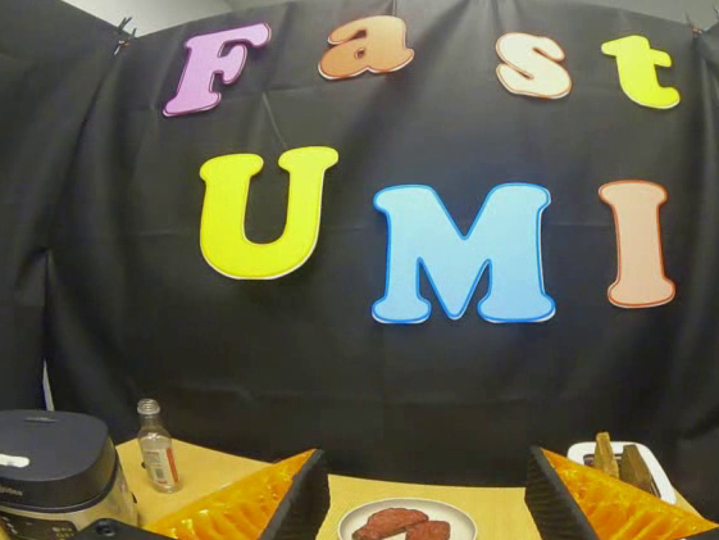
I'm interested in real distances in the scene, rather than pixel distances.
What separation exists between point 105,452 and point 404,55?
1.019 metres

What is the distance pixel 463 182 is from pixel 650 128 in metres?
0.507

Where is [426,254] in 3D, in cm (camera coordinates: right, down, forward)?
(12.5, -3.3, 76.9)

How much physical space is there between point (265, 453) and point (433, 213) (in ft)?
2.186

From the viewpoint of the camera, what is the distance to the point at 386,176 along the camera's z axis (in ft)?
2.648

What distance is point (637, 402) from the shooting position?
2.194 ft

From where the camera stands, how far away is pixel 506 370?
0.717 meters

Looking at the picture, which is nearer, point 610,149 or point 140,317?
point 610,149

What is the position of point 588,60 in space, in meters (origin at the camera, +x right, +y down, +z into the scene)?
(0.548, -0.617, 0.794)

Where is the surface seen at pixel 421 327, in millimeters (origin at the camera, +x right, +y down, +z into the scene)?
(114, 123, 756)

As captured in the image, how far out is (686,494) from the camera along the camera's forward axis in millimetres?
555

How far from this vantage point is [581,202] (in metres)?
0.739

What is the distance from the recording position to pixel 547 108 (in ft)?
2.569

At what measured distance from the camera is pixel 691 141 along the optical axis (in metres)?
0.714

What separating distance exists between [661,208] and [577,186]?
0.212 m

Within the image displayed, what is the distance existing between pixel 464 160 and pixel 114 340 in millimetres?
929

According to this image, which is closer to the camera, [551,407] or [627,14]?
[551,407]

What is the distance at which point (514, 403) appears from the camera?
706mm

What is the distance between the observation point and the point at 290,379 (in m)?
0.791

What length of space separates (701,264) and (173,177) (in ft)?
3.975
